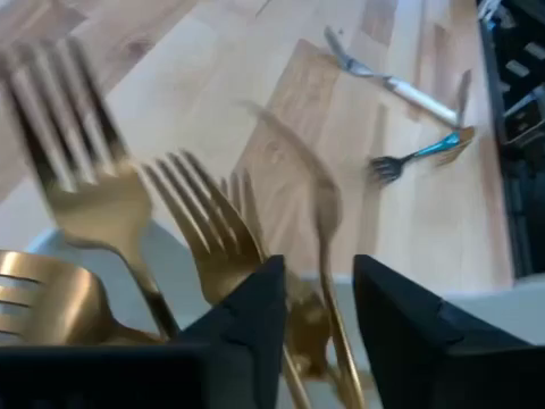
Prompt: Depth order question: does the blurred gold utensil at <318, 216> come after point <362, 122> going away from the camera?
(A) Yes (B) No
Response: B

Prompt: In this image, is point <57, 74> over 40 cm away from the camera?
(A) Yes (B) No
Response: B

